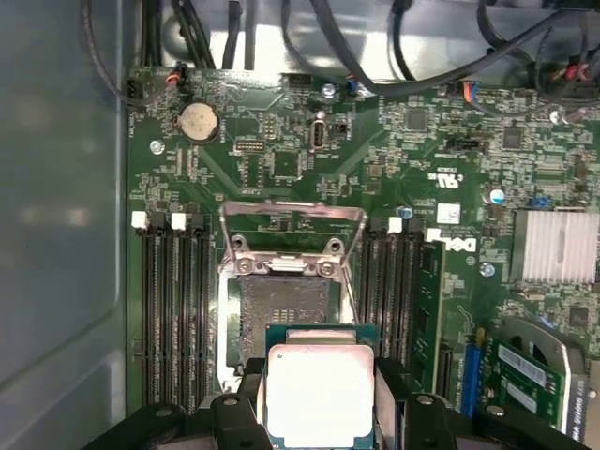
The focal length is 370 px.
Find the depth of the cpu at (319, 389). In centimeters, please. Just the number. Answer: 14.7
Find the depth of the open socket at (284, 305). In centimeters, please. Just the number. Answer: 21.4
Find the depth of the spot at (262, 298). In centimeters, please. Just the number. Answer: 21.4
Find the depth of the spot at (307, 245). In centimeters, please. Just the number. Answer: 21.8
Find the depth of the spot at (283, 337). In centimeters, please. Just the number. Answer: 15.2
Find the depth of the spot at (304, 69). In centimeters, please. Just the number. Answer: 22.2
